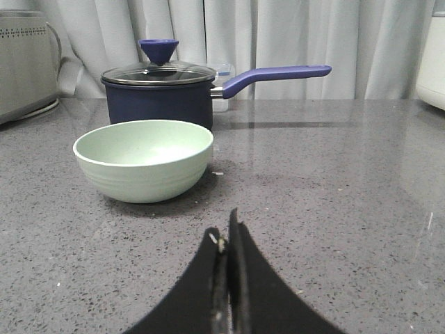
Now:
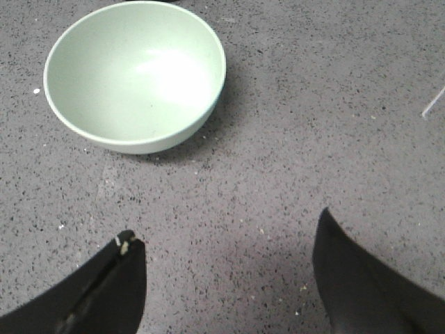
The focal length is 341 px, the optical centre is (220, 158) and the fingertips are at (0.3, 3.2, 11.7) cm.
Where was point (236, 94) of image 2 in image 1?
[223, 181]
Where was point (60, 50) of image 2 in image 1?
[86, 138]
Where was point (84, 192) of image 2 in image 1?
[81, 235]
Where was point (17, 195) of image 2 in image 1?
[15, 239]
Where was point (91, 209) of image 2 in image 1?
[84, 246]
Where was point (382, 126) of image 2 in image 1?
[349, 193]
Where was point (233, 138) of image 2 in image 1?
[222, 202]
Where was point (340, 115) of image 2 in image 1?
[312, 189]
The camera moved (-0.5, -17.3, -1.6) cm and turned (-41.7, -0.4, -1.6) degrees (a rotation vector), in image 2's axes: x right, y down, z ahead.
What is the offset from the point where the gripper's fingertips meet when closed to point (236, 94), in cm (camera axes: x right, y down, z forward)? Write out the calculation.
In image 1: (223, 181)
Lens distortion: small
Corrected for the turn = (223, 181) rotated by (41.7, 0.4, 1.6) degrees = (230, -107)
Disparity in y = -107 - 94 = -201 px
Pixels from centre = -107 - 158 = -265 px
Depth = (focal length * move down - pixels from centre * move ahead) / disparity = (341 * (-17.3) - (-265) * (-1.6)) / (-201) = (-5899.3 - 424) / (-201) = -6323.3 / (-201) = 31.5 cm
Right of the camera = (x - centre x) * depth / focal length = (236 - 220) * 31.5 / 341 = 1.5 cm
Down from the camera = (y - centre y) * depth / focal length = (94 - 158) * 31.5 / 341 = -5.9 cm
From the fingertips = (right, down, depth) - fingertips = (1.5, -5.9, 31.5) - (0.3, 3.2, 11.7) = (1.2, -9.1, 19.8) cm
Is that point where the fingertips would close? no
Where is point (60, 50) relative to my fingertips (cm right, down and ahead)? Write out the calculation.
In image 1: (86, 138)
Lens distortion: small
Corrected for the turn = (86, 138) rotated by (41.7, 0.4, 1.6) degrees = (39, -190)
Disparity in y = -190 - 50 = -240 px
Pixels from centre = -190 - 158 = -348 px
Depth = (focal length * move down - pixels from centre * move ahead) / disparity = (341 * (-17.3) - (-348) * (-1.6)) / (-240) = (-5899.3 - 556.8) / (-240) = -6456.1 / (-240) = 26.9 cm
Right of the camera ≈ -12.5 cm
Down from the camera ≈ -8.4 cm
From the fingertips = (right, down, depth) - fingertips = (-12.5, -8.4, 26.9) - (0.3, 3.2, 11.7) = (-12.8, -11.6, 15.2) cm
Is that point where the fingertips would close? no
